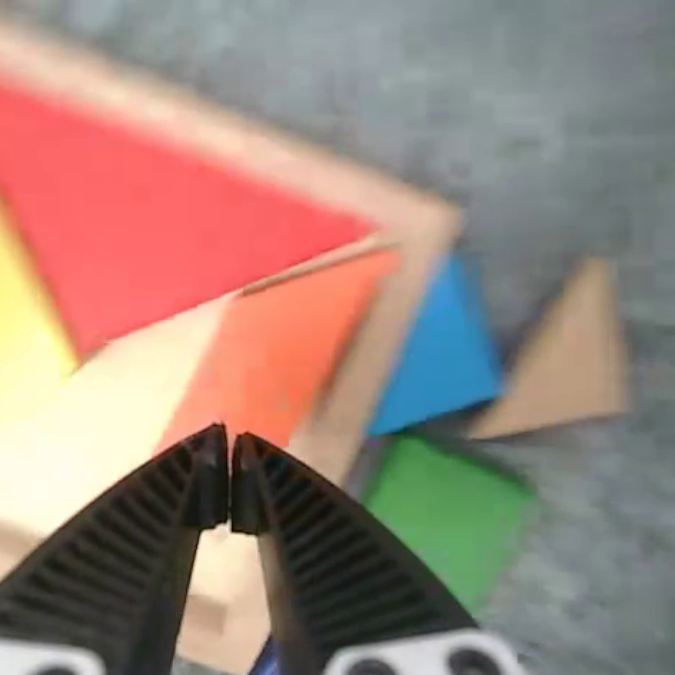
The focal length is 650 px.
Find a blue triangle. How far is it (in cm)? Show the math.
Pixel: (448, 372)
Edges: (405, 341), (501, 383)
Apparent size = sqrt((501 - 405)**2 + (383 - 341)**2) = 105 px
Physical size ~ 2.3 cm
Depth = focal length * physical size / apparent size = 650 * 2.3 / 105 = 14.2 cm
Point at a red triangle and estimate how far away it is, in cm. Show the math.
Pixel: (140, 229)
Edges: (70, 334), (152, 134)
Apparent size = sqrt((152 - 70)**2 + (334 - 134)**2) = 216 px
Physical size ~ 4.6 cm
Depth = focal length * physical size / apparent size = 650 * 4.6 / 216 = 13.8 cm
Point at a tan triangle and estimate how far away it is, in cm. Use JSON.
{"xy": [569, 371], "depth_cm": 14.1}
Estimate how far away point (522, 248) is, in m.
0.143
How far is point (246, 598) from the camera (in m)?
0.150
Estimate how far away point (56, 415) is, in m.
0.153
